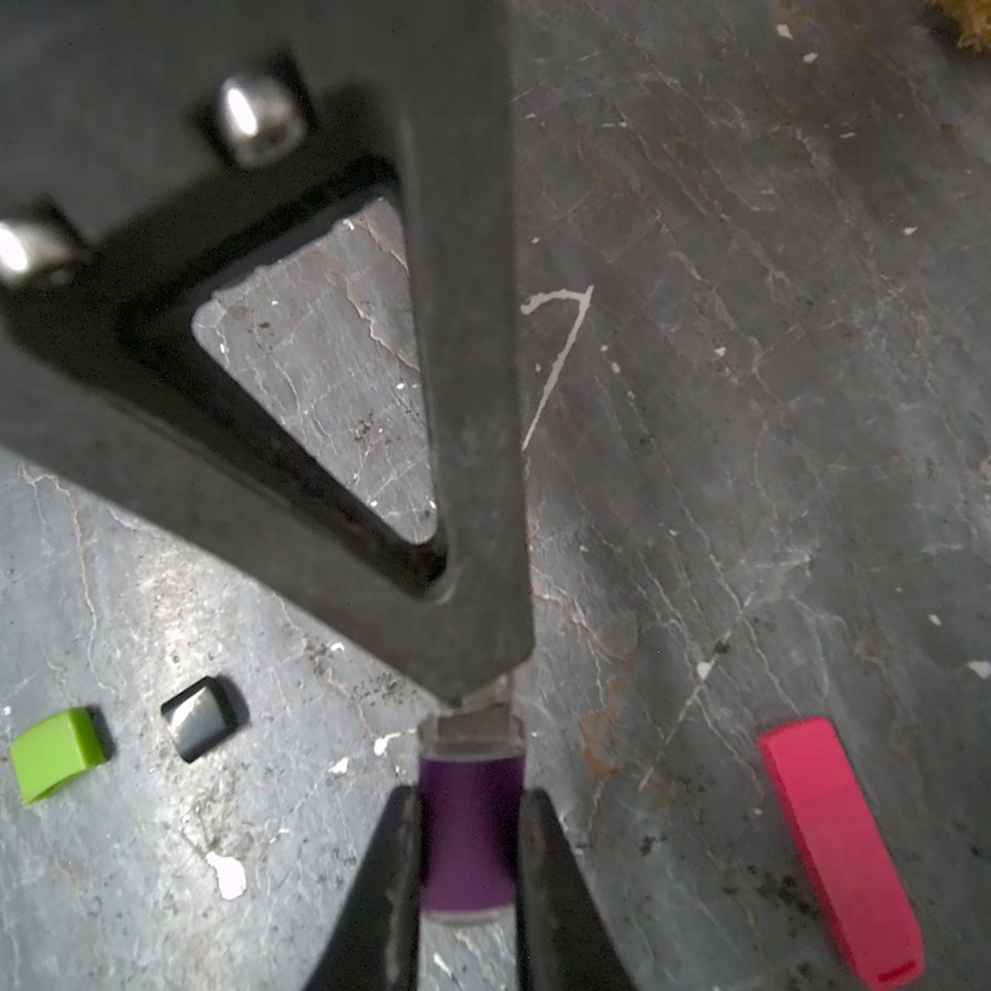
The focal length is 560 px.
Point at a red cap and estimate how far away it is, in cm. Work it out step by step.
Pixel: (846, 861)
Endpoints: (806, 871), (881, 839)
Apparent size = sqrt((881 - 806)**2 + (871 - 839)**2) = 82 px
Physical size ~ 2.1 cm
Distance from the camera = focal length * physical size / apparent size = 560 * 2.1 / 82 = 14.3 cm
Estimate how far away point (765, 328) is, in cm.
18.1
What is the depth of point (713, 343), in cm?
18.1
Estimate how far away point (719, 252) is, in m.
0.188
